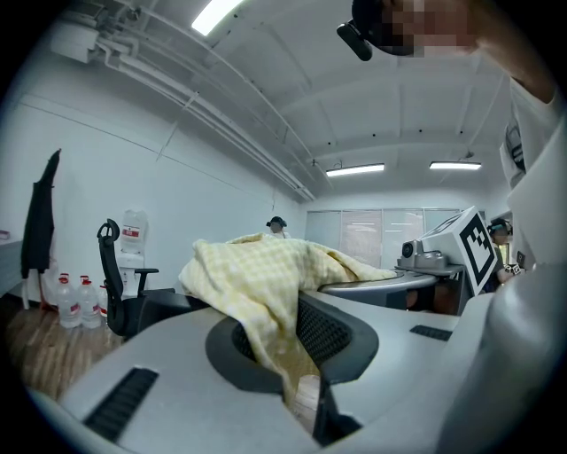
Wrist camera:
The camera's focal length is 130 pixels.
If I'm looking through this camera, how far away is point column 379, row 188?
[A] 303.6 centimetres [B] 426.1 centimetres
A
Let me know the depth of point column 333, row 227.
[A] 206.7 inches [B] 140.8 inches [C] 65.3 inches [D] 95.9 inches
B
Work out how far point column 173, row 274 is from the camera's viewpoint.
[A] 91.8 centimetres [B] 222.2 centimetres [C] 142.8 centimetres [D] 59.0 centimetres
C
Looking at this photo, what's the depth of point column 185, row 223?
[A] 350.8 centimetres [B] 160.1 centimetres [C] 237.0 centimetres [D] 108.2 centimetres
B
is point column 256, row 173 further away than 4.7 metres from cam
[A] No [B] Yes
A
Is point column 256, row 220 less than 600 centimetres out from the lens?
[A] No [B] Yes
B
